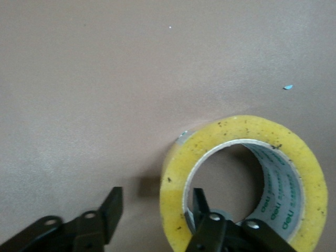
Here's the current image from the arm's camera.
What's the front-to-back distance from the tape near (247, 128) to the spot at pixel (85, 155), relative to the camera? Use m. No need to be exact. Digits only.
0.04
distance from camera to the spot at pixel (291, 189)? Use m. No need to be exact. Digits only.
0.14
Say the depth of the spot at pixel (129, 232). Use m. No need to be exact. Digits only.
0.17
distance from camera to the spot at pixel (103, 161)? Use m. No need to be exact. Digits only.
0.17
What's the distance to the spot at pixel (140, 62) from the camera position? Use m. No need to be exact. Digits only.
0.18
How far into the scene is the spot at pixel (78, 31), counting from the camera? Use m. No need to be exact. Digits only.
0.17
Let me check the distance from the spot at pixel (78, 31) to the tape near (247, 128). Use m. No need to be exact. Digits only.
0.16
